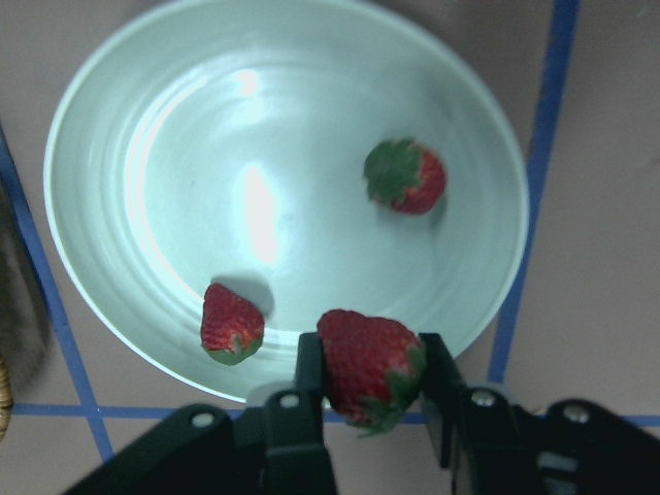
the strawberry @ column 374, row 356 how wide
2.8 centimeters
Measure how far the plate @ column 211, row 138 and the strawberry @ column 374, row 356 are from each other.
11.9 centimeters
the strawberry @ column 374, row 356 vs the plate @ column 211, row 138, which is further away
The plate
